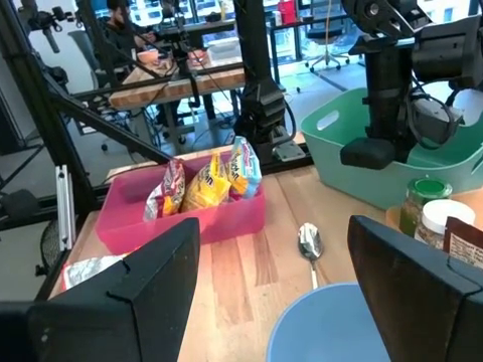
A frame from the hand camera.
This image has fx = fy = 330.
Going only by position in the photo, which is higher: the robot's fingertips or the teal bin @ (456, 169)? The teal bin @ (456, 169)
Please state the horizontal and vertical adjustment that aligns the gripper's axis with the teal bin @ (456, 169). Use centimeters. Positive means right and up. [23.5, -7.2]
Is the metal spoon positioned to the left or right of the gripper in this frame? right
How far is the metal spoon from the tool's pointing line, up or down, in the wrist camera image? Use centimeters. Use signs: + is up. -18.7
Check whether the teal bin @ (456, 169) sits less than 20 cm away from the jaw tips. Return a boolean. False
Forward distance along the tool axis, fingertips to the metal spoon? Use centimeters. 28.8
